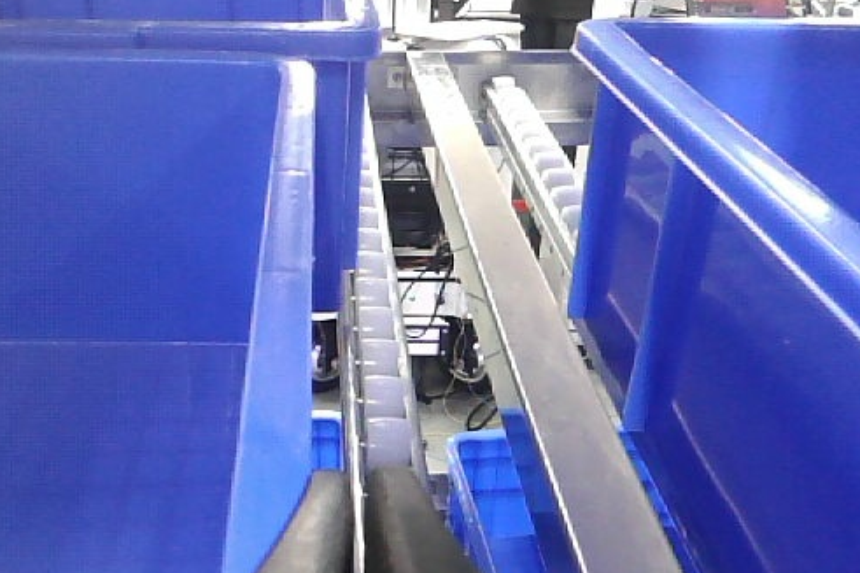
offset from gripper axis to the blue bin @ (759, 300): right by 14.1cm; down by 3.6cm
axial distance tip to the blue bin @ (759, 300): 17.9cm
